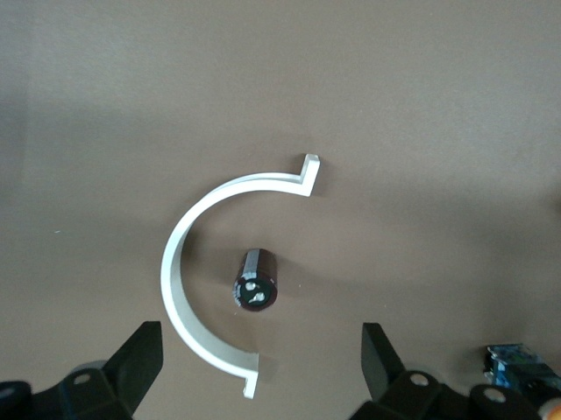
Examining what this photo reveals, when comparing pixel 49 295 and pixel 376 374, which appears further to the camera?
pixel 49 295

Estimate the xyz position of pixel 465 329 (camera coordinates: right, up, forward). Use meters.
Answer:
(0.154, -0.098, 0.284)

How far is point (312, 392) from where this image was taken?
0.974ft

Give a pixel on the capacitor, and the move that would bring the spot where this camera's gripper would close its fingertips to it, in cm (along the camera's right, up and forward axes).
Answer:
(255, 281), offset (-0.8, 1.9, 5.5)

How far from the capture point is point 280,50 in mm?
232

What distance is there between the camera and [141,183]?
0.253 metres

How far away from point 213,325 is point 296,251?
94mm

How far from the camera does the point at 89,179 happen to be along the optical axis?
25.2 centimetres

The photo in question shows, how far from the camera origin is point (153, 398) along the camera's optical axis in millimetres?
297

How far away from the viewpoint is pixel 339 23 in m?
0.228

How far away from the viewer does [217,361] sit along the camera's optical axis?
10.28 inches

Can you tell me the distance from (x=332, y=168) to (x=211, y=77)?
0.107 m

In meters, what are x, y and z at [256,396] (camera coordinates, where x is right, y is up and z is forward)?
(-0.024, -0.162, 0.298)

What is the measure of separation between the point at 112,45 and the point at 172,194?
11.0 centimetres

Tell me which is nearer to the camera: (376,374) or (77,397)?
(77,397)

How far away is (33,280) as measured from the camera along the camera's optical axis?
0.270m

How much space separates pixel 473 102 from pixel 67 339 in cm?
37.1

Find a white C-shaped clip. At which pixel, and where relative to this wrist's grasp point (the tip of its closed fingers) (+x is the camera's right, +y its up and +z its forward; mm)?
(174,288), offset (-71, 6, 89)

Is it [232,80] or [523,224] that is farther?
[523,224]
